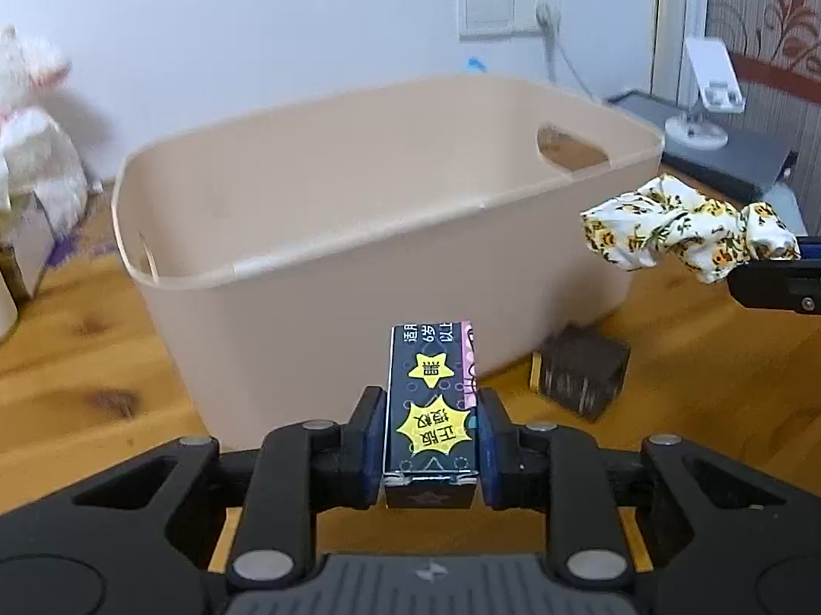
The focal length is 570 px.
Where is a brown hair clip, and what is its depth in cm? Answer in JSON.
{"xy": [583, 377], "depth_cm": 27.5}
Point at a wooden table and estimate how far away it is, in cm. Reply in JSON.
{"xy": [51, 377], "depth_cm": 31.7}
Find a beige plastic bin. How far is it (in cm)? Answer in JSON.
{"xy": [386, 240], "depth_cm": 22.0}
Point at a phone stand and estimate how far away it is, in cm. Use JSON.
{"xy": [709, 96], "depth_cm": 67.1}
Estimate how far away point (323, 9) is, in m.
0.635
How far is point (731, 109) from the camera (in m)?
0.670
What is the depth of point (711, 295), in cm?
37.4
